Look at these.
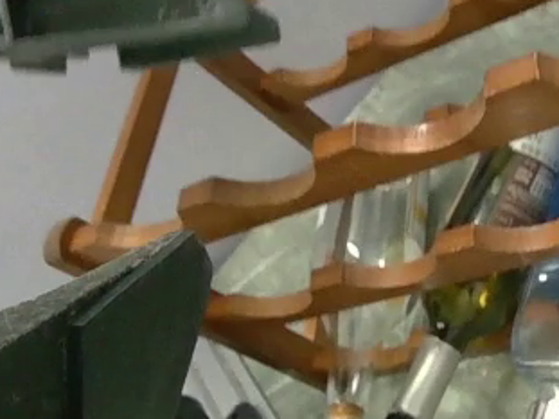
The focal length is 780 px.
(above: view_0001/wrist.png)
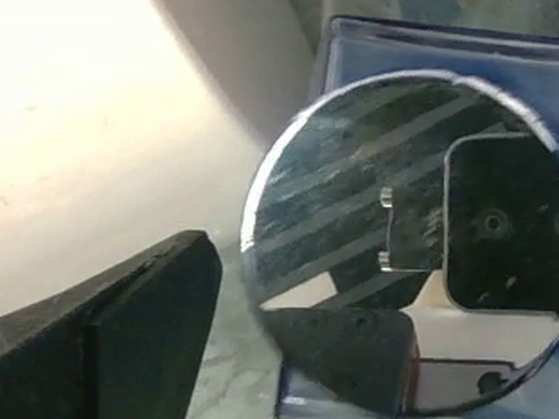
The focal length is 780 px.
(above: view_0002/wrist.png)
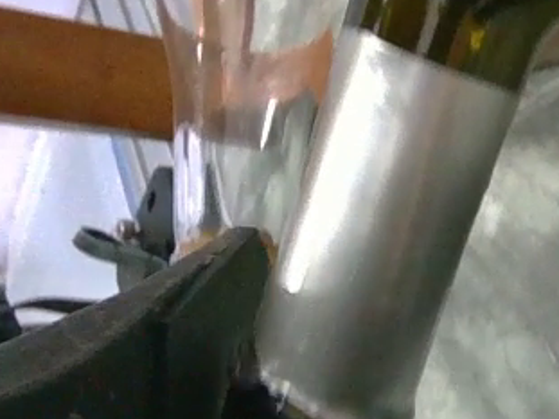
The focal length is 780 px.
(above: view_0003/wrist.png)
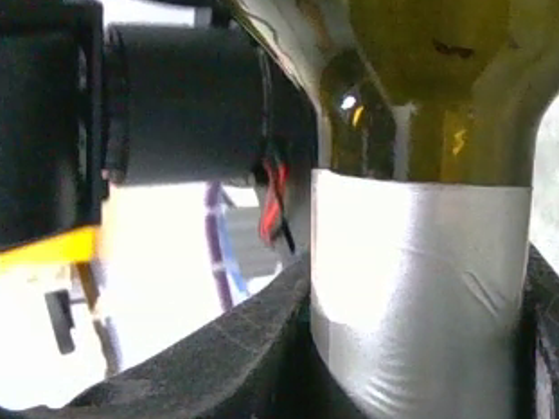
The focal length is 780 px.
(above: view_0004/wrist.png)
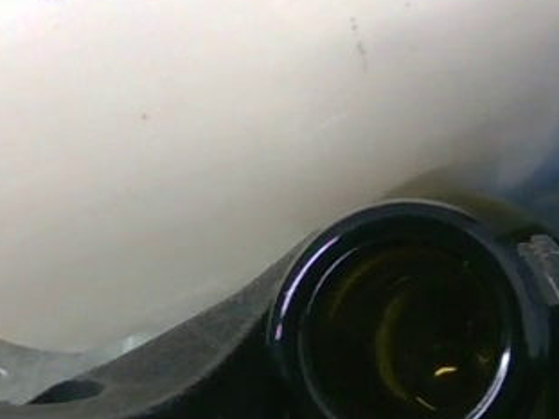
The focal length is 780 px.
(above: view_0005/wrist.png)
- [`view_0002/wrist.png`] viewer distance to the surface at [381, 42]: 134 mm.
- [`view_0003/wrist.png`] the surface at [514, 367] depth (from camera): 178 mm.
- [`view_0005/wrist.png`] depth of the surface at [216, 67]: 164 mm.
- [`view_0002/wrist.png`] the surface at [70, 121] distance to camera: 185 mm.
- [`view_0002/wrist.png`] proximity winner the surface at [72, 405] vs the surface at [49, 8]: The surface at [72, 405].
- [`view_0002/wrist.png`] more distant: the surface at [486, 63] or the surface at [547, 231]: The surface at [486, 63].
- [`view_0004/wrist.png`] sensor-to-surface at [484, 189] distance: 91 mm.
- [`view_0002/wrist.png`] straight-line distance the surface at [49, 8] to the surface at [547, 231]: 115 mm.
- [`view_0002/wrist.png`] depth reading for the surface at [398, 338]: 110 mm.
